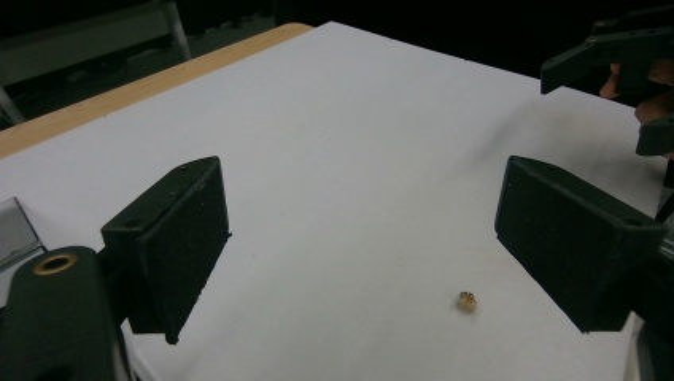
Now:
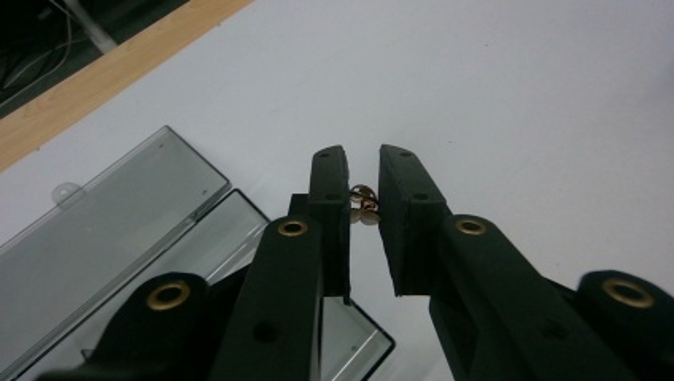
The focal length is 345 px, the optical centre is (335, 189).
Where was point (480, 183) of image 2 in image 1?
[303, 246]
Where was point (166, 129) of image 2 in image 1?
[13, 200]
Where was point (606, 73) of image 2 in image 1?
[420, 160]
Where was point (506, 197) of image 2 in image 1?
[322, 258]
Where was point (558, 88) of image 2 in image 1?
[382, 170]
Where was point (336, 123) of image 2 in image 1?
hidden
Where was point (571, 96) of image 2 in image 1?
[391, 176]
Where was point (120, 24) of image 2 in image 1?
hidden
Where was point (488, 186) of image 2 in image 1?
[309, 249]
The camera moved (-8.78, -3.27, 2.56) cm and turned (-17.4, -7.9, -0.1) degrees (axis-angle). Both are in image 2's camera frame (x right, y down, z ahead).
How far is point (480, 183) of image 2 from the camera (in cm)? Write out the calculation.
Same point in image 1: (303, 246)
Lens distortion: small
Corrected for the turn = (303, 246) rotated by (17.4, 7.9, 0.1) degrees = (351, 140)
Disparity in x = 351 - 480 = -129 px
Pixels from centre = 351 - 335 = 16 px
Depth = (focal length * move right - pixels from centre * move ahead) / disparity = (345 * (-8.78) - 16 * 2.56) / (-129) = (-3029.1 - 40.96) / (-129) = -3070.06 / (-129) = 23.8 cm
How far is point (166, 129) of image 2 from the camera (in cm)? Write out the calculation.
Same point in image 1: (13, 200)
Lens distortion: small
Corrected for the turn = (13, 200) rotated by (17.4, 7.9, 0.1) degrees = (83, 97)
Disparity in x = 83 - 166 = -83 px
Pixels from centre = 83 - 335 = -252 px
Depth = (focal length * move right - pixels from centre * move ahead) / disparity = (345 * (-8.78) - (-252) * 2.56) / (-83) = (-3029.1 - (-645.12)) / (-83) = -2383.98 / (-83) = 28.7 cm
